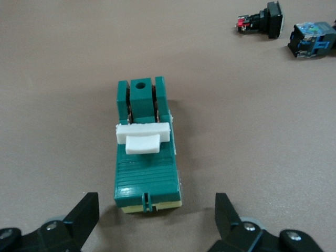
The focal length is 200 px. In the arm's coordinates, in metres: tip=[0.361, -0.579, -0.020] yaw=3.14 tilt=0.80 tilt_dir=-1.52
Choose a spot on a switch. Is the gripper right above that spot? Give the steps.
Switch: at (146, 157)
Where the gripper would land: (156, 205)
Gap right in the image ≈ -0.003 m
Gap up in the image ≈ 0.020 m
Image right, in the arm's axes = (cos(yaw), sin(yaw)) = (cos(3.14), sin(3.14)) = (-1.000, 0.002)
Image up, in the arm's axes = (-sin(yaw), cos(yaw)) = (-0.002, -1.000)
Move = gap right · image right + gap up · image up = -0.003 · (-1.000, 0.002) + 0.020 · (-0.002, -1.000) = (0.003, -0.020) m
Goal = tip + move = (0.361, -0.579) + (0.003, -0.020) = (0.364, -0.599) m
Length of the move = √(0.003² + (-0.020)²) = 0.02022 m
Lined up (within 0.02 m)? 0.02022 ≥ 0.02, so no
